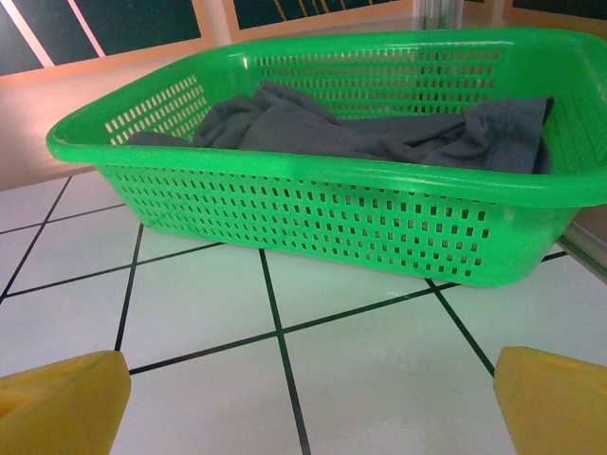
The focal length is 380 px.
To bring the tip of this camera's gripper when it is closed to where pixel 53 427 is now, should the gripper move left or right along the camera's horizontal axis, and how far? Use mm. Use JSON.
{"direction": "left", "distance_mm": 48}

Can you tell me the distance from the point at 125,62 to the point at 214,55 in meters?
0.098

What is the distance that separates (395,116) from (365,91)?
4.5cm

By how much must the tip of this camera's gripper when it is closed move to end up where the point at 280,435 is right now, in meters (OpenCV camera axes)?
(-0.013, 0.062, 0.083)

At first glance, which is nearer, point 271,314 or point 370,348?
point 370,348

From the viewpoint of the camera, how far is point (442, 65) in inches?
13.80

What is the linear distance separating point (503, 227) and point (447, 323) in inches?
2.67

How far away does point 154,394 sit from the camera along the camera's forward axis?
20.1 centimetres

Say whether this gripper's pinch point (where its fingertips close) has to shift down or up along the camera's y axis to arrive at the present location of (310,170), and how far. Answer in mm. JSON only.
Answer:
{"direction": "up", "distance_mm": 64}

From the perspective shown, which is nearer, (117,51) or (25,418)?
(25,418)

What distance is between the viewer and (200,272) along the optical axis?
0.900 feet

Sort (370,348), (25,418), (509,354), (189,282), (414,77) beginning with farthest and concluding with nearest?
1. (414,77)
2. (189,282)
3. (370,348)
4. (509,354)
5. (25,418)

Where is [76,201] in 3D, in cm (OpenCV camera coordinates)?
(-23.6, -3.1, 38.7)

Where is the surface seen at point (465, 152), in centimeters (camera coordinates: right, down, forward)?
(12.2, -6.0, 28.1)

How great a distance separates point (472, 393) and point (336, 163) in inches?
5.06

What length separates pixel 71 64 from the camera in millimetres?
398

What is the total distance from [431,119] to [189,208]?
241 mm

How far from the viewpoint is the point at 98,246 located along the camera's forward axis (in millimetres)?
317

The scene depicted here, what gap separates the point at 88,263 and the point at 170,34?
263mm

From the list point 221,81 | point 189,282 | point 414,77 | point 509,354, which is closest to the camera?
point 509,354

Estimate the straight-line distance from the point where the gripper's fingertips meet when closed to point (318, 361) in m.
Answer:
0.117

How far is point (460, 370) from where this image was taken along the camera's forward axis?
189 mm

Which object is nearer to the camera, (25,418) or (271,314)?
(25,418)

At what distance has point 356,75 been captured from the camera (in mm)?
389

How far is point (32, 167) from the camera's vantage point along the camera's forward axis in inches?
17.20

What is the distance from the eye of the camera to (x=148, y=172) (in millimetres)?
244

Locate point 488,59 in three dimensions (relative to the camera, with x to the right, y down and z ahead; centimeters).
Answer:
(16.5, -15.3, 33.0)
